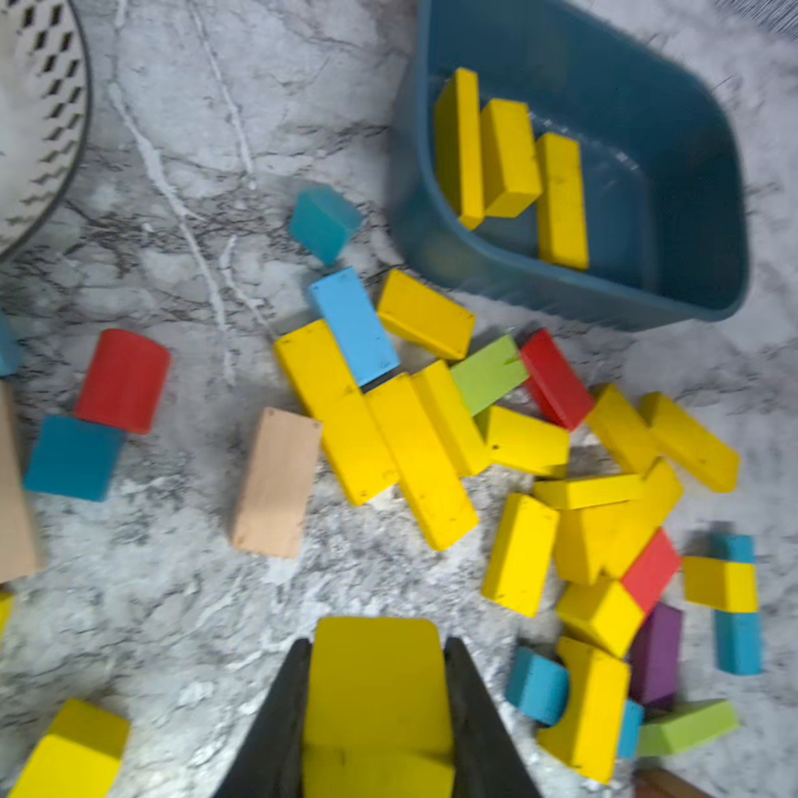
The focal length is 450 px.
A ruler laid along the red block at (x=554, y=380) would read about 0.060 meters.
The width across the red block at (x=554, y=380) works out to 0.031 meters.
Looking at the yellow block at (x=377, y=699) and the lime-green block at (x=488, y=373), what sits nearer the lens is the yellow block.
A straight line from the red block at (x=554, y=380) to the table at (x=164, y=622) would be 0.246 meters long.
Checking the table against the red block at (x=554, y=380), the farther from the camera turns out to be the red block.
